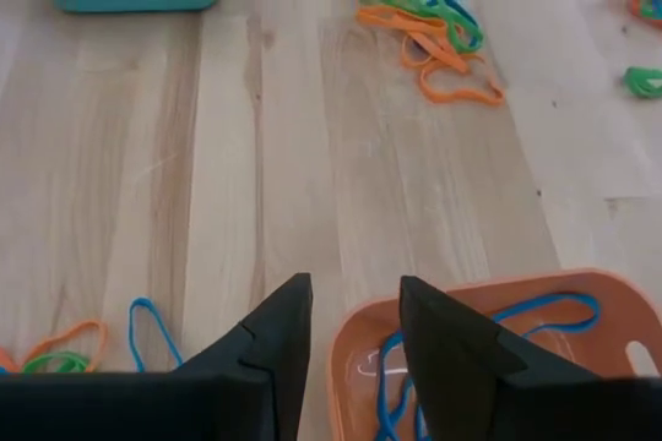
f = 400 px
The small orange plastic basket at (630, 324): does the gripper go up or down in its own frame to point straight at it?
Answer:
Down
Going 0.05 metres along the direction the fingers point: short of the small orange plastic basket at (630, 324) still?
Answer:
Yep
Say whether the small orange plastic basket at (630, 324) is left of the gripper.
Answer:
Nope
